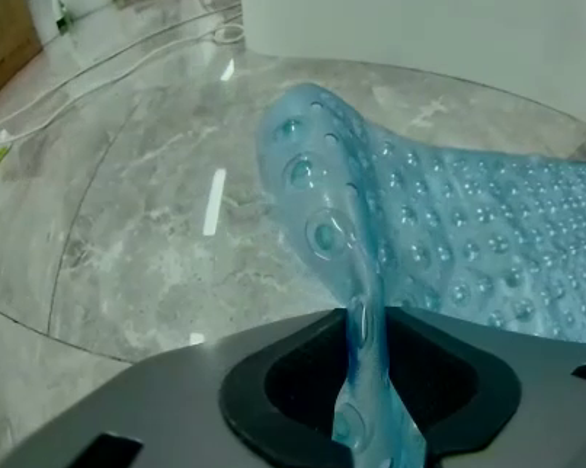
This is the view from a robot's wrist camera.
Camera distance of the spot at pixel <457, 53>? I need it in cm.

Maybe 29.1 cm.

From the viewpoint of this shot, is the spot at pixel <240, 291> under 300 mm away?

yes

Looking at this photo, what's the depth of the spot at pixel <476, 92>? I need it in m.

I'd say 0.323 m.

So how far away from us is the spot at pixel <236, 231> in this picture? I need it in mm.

224 mm or so.

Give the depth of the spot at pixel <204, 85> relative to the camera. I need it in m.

The spot at pixel <204, 85> sits about 0.337 m away.

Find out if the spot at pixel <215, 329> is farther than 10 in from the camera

no

